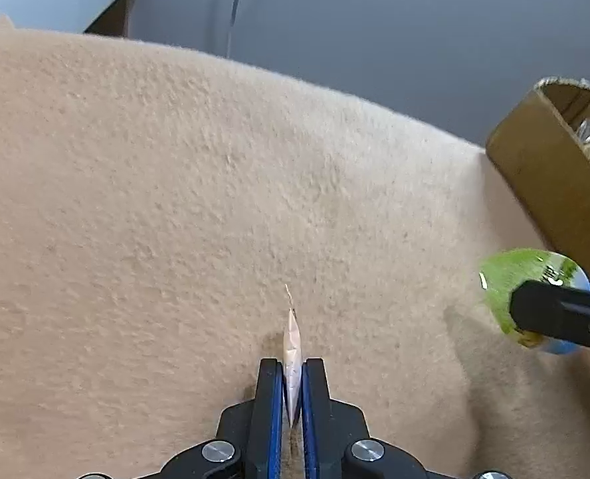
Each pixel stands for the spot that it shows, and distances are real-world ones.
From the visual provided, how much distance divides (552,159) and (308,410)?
21.0 centimetres

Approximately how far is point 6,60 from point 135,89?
0.087 metres

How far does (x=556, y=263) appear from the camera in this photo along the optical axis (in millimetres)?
139

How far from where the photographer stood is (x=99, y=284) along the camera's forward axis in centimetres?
13.1

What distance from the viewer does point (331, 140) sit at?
203mm

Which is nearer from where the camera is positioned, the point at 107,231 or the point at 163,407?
the point at 163,407

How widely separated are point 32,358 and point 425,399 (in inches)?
5.70

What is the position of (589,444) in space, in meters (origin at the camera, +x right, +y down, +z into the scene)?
(0.163, 0.109, 0.160)

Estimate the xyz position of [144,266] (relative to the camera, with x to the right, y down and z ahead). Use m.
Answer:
(-0.054, 0.009, 0.140)

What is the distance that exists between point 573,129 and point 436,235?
25.1cm

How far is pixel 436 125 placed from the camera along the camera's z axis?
0.706 metres

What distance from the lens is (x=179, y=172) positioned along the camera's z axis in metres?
0.166

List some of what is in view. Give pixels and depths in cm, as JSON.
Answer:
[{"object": "cardboard box", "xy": [565, 210], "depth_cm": 21.0}, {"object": "thin pink sachet", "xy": [292, 356], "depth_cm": 11.7}, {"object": "tan blanket", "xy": [99, 237], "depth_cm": 14.0}]

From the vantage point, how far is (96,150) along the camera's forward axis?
159 millimetres

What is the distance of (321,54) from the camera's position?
2.028 ft

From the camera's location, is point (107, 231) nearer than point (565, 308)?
No

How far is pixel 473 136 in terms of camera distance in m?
0.718

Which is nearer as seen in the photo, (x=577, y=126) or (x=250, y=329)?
(x=250, y=329)
